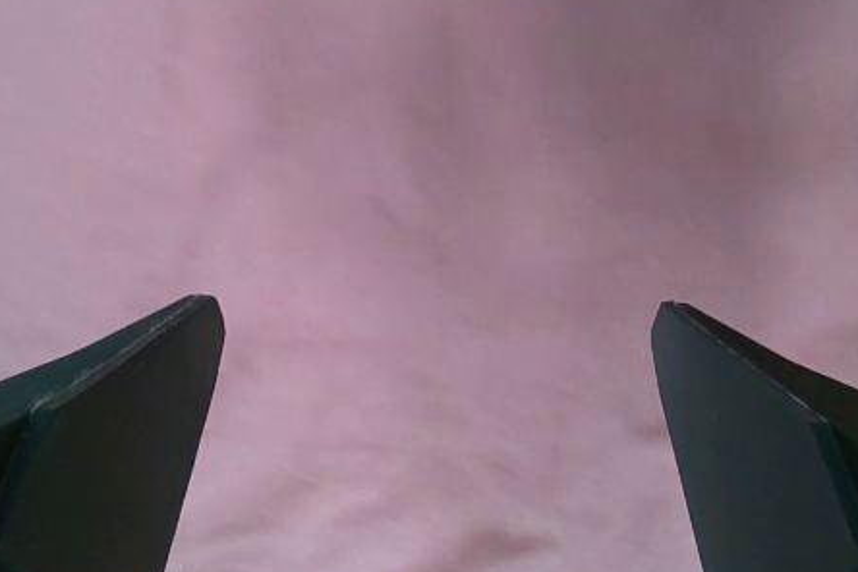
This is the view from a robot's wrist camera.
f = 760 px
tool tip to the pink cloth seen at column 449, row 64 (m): 0.10
